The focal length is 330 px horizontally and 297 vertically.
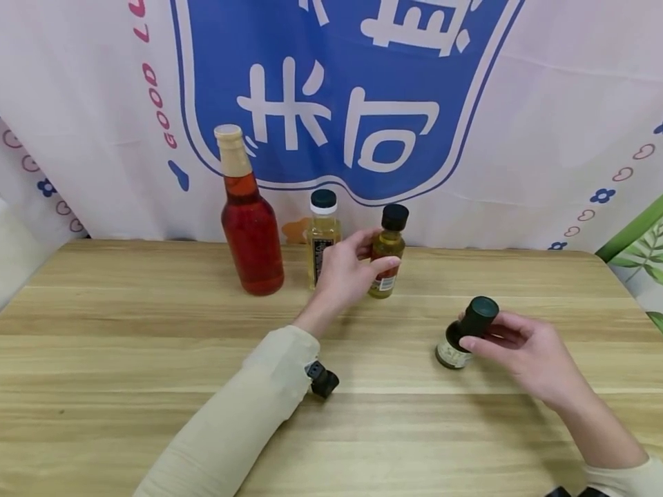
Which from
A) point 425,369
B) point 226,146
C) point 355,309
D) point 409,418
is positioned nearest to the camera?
point 226,146

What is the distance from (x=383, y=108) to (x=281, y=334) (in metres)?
0.317

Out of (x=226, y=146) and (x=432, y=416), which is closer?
(x=226, y=146)

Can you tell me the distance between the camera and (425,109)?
41.3 centimetres

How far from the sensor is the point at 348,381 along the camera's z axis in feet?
1.436

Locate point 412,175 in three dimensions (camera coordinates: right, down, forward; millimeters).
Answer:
(122, -122, 492)

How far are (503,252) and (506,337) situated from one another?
0.891 ft

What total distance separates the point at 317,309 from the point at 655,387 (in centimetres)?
48.1

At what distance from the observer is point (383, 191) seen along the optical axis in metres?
0.506

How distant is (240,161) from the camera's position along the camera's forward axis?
37.1 centimetres

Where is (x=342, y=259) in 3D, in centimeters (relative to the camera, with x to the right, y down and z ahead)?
(1.4, 1.5, 41.4)

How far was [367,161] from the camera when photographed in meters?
0.459

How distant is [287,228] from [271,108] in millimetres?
241

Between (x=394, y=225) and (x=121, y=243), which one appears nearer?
(x=394, y=225)

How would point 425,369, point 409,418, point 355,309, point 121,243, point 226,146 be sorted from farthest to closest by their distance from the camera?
point 121,243 → point 355,309 → point 425,369 → point 409,418 → point 226,146

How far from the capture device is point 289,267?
595 mm

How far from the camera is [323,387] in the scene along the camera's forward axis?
1.255ft

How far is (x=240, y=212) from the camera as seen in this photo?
1.389 ft

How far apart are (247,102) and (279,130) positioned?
0.052 meters

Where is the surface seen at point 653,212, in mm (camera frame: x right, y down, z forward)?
(571, -70, 557)

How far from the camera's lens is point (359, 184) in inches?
19.75

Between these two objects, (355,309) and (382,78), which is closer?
(382,78)

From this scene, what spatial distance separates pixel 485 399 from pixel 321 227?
33.0cm
